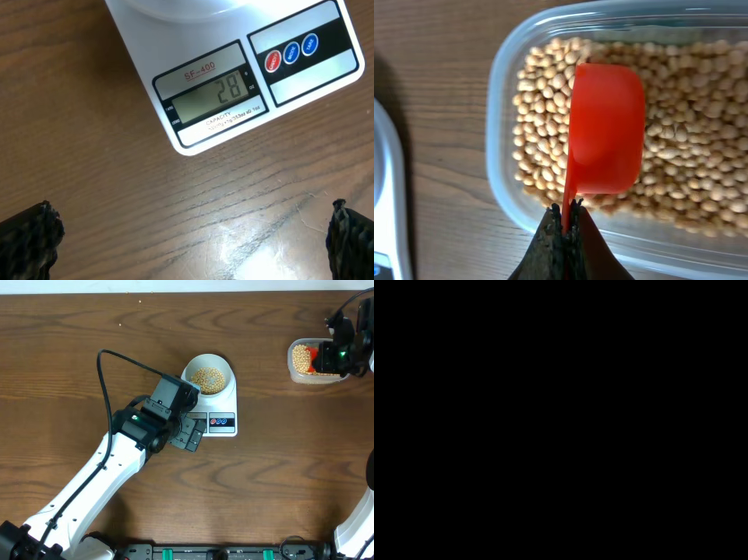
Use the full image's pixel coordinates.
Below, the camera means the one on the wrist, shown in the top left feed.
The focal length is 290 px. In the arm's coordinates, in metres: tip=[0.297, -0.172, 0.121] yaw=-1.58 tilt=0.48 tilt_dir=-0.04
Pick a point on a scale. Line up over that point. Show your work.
Scale: at (267, 58)
Going straight down, the gripper lands at: (192, 168)
Offset right in the picture ~ 0.051 m
Offset up in the picture ~ 0.080 m
Picture right, in the arm's axes = (cos(yaw), sin(yaw)) = (cos(-1.58), sin(-1.58)) = (-0.009, -1.000)
Picture up, in the arm's axes = (-sin(yaw), cos(yaw)) = (1.000, -0.009)
Move = offset right * picture right + offset up * picture up = 0.051 * (-0.009, -1.000) + 0.080 * (1.000, -0.009) = (0.080, -0.052) m
Target = tip + move = (0.297, -0.172) + (0.080, -0.052) = (0.377, -0.224) m
Length of the move = sqrt(0.080**2 + (-0.052)**2) = 0.095 m
Lined up already (within 0.02 m)? 0.095 >= 0.02, so no
